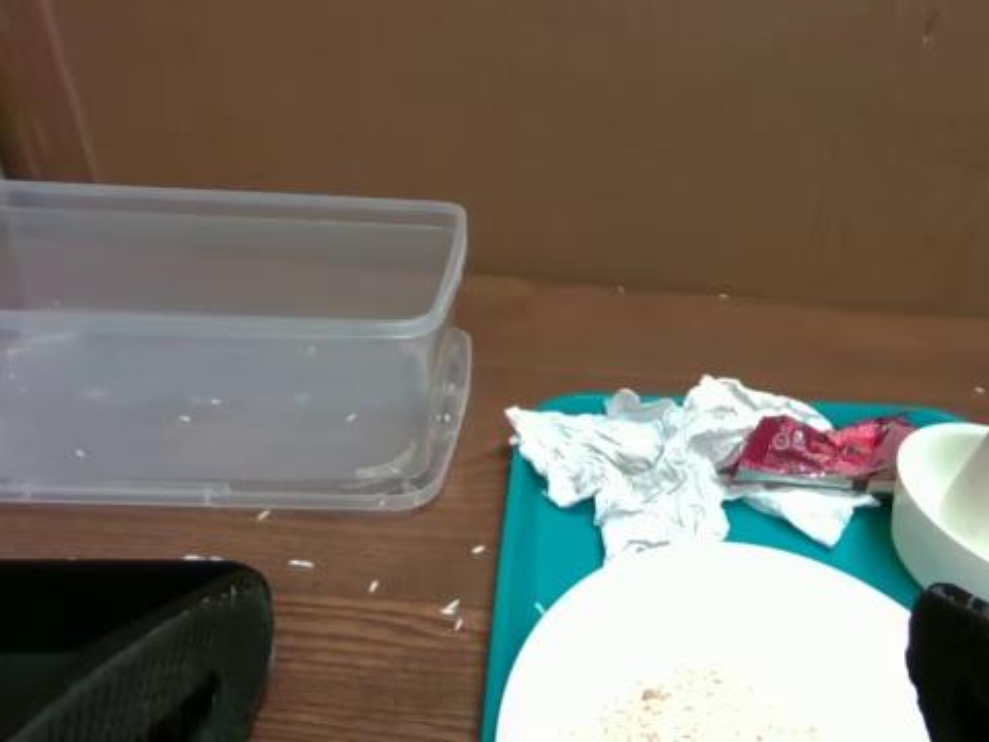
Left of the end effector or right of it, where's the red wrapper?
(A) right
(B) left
A
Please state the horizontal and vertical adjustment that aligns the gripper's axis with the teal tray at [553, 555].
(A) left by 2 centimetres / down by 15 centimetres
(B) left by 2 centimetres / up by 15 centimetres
A
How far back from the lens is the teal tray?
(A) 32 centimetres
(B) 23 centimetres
A
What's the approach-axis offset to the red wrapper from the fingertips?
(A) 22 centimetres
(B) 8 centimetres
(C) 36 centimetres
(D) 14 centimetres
A
